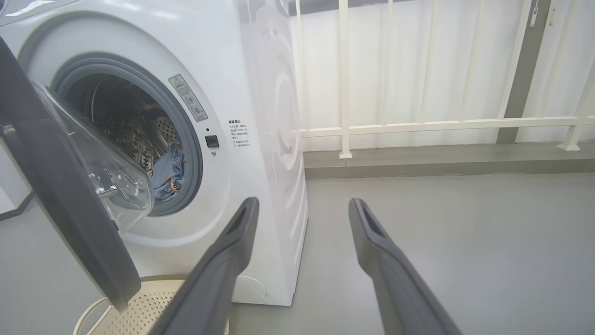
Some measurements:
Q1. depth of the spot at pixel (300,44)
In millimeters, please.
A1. Roughly 1193 mm from the viewpoint.

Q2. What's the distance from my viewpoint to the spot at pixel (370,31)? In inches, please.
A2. The depth is 45.4 in.

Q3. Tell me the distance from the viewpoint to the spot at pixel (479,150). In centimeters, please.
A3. About 123.3 cm from the camera.

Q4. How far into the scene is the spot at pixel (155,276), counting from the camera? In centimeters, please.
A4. I'd say 57.8 cm.

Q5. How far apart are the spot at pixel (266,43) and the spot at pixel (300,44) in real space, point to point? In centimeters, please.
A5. My estimate is 89.0 cm.

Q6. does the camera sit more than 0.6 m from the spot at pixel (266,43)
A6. Nope

